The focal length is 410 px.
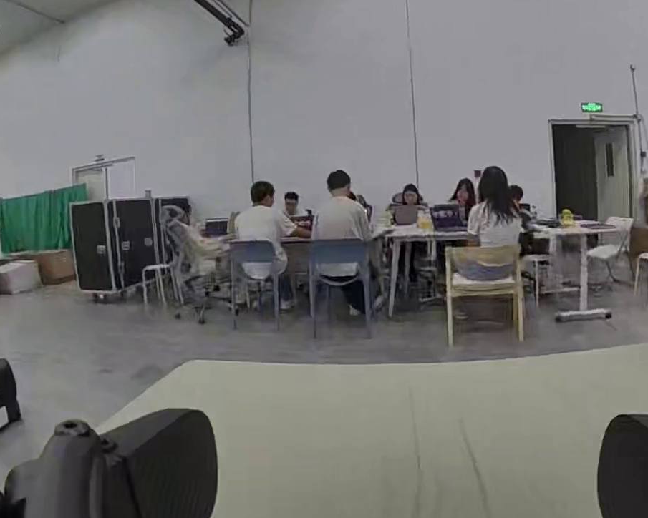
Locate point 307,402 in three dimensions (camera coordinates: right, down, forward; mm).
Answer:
(-61, 436, 1204)

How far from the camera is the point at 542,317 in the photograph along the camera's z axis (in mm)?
3121

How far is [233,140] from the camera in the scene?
643.5 cm

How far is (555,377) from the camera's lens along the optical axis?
1.098 metres

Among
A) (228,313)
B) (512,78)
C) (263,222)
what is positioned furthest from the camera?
(512,78)

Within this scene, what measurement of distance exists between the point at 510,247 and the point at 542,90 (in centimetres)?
408.7

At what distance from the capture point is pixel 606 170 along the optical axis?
569.2 centimetres

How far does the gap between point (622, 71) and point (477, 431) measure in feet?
22.153

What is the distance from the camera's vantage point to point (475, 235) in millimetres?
2813

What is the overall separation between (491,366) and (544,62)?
5.832 m

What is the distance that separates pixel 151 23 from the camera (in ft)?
21.408

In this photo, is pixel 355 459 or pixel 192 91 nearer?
pixel 355 459

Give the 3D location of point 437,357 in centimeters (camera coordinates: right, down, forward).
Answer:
(74.5, 67.7, 263.4)

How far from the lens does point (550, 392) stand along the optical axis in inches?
40.08

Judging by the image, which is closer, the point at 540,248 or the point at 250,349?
the point at 250,349

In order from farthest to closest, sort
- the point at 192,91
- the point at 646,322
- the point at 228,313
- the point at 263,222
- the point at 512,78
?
the point at 192,91
the point at 512,78
the point at 228,313
the point at 263,222
the point at 646,322

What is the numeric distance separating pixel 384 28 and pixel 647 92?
448.9 centimetres

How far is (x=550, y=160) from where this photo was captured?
5.340 m

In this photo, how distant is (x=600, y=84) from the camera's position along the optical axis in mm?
4944

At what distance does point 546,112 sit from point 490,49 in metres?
1.334

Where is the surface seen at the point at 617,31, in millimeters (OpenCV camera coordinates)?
(4625, -3752, 4695)

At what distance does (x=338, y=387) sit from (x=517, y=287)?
6.468ft

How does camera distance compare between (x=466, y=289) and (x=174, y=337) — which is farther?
(x=174, y=337)
